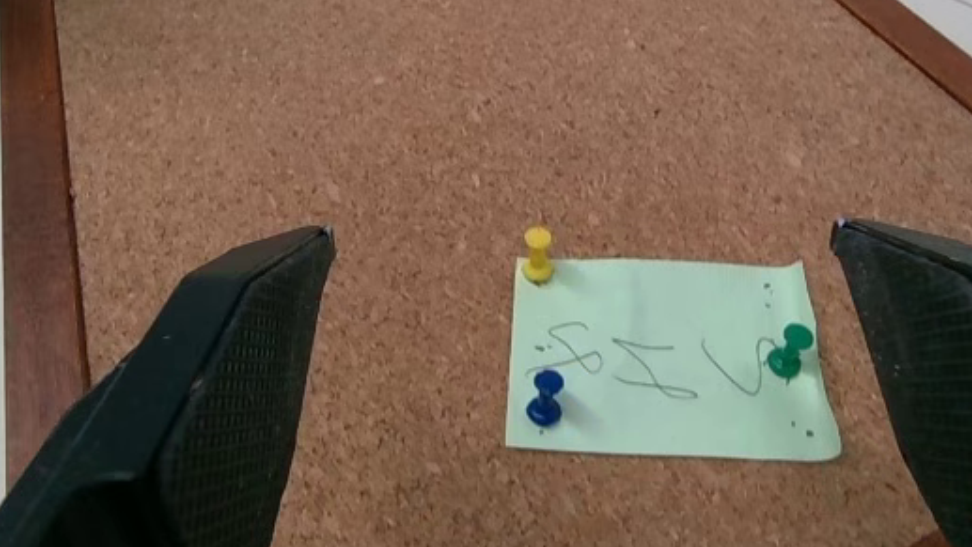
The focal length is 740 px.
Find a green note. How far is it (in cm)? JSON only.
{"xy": [670, 382], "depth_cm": 17.4}
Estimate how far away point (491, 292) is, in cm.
19.0
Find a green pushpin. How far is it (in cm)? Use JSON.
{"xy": [786, 350], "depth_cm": 17.2}
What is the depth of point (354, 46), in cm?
25.2
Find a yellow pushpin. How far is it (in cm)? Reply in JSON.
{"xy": [536, 252], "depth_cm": 18.5}
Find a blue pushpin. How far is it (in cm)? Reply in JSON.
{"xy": [544, 397], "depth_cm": 16.8}
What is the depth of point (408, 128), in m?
0.227
